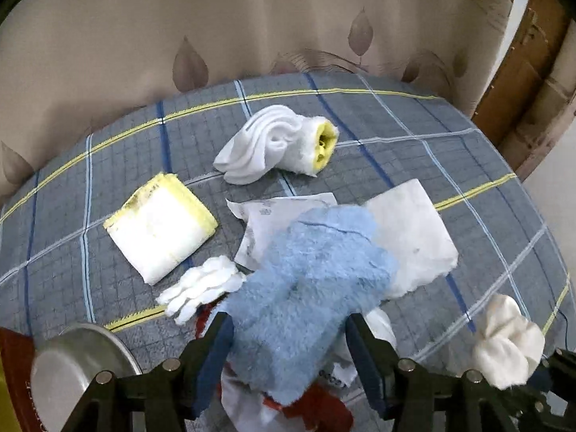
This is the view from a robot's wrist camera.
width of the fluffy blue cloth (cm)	6
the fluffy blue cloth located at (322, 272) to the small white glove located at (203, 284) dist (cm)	6
